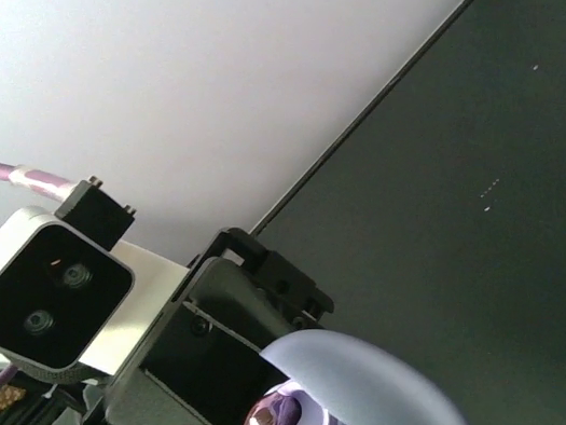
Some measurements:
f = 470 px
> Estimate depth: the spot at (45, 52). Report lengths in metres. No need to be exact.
0.56 metres
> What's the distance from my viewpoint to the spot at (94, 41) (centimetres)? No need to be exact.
58 centimetres
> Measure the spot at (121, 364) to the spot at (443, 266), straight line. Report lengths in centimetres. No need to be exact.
43 centimetres
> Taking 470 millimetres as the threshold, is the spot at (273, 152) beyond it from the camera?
Yes
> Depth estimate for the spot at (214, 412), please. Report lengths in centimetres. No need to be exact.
16 centimetres
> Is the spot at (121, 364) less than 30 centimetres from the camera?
Yes
